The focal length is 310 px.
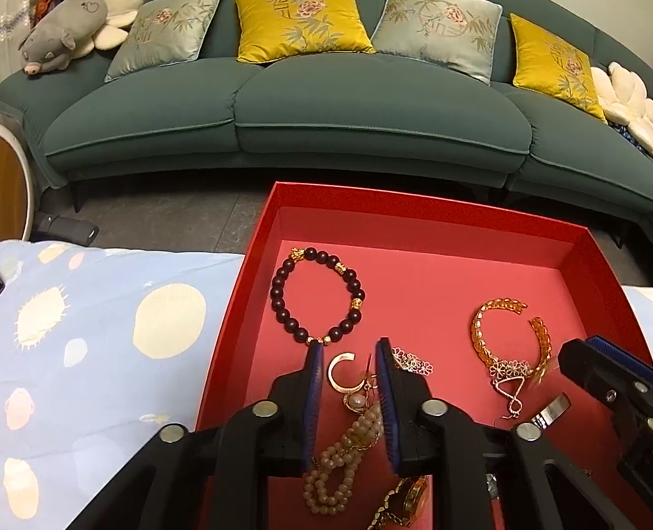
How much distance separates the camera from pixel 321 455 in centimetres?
12.1

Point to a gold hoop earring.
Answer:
[335, 374]

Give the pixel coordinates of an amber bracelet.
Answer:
(479, 333)

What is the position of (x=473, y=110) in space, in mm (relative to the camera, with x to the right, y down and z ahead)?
(327, -356, 585)

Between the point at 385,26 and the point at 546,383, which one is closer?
the point at 546,383

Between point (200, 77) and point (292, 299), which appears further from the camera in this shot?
point (200, 77)

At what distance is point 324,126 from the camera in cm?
60.2

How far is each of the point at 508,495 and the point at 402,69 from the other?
872 mm

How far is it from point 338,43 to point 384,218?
0.857m

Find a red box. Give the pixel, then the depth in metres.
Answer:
(398, 199), 0.188 metres

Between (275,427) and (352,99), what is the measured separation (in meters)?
0.649

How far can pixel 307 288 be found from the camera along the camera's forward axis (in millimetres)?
192

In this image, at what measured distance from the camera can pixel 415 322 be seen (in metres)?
0.179

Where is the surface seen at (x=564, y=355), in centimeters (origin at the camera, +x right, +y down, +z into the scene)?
(11.1, 4.2, 10.8)

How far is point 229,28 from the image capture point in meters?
0.820

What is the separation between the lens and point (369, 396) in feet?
0.476

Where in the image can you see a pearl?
[355, 403]

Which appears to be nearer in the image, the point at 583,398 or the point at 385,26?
the point at 583,398

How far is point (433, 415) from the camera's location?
0.070 m

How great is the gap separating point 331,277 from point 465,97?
2.171 ft

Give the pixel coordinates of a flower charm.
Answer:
(414, 363)

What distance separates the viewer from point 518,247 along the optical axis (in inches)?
7.92

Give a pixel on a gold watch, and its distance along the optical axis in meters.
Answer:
(416,495), 0.099 meters
